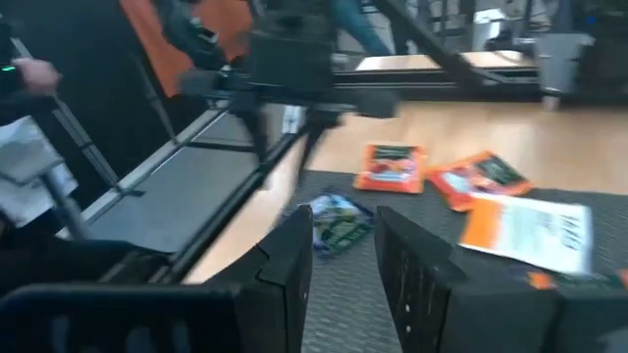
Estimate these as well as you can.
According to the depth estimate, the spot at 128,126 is 2048 mm from the camera.
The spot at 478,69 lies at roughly 415 mm from the camera.
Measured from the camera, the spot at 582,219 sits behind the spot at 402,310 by 161 mm.
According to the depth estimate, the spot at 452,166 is 330 mm from the camera.
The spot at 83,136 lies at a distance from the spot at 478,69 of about 2117 mm.
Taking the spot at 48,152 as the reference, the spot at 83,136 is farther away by 1102 mm.
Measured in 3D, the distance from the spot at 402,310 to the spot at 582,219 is 245 mm.
